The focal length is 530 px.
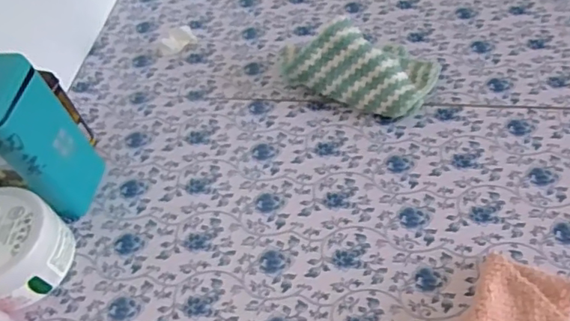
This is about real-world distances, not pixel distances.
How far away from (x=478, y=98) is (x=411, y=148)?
9.7 centimetres

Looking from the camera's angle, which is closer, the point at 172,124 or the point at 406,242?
the point at 406,242

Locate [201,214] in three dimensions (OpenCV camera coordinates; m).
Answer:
(-0.074, 0.050, 0.500)

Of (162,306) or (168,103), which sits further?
(168,103)

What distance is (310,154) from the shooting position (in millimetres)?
522

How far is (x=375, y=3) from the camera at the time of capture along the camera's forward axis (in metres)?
0.65

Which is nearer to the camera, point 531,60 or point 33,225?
point 33,225

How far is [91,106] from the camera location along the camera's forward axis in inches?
23.82

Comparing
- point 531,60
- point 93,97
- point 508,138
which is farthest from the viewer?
point 93,97

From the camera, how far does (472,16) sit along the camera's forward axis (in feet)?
1.99

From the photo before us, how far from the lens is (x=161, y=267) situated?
47.5 cm

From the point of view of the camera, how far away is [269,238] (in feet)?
1.55

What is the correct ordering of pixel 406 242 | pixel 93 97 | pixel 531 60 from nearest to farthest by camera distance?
1. pixel 406 242
2. pixel 531 60
3. pixel 93 97

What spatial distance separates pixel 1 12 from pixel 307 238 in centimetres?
36.9

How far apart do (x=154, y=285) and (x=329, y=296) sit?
0.15 meters

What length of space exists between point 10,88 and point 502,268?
40.2cm

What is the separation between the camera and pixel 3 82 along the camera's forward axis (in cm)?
43.3

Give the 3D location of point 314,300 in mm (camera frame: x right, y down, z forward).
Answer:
(25, 115, 431)

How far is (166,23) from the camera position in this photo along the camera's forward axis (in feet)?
2.24

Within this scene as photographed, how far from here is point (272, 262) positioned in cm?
45.9

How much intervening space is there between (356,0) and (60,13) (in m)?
0.34

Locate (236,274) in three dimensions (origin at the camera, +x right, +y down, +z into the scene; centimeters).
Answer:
(-4.0, 9.7, 45.8)

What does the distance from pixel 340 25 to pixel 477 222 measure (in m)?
0.24
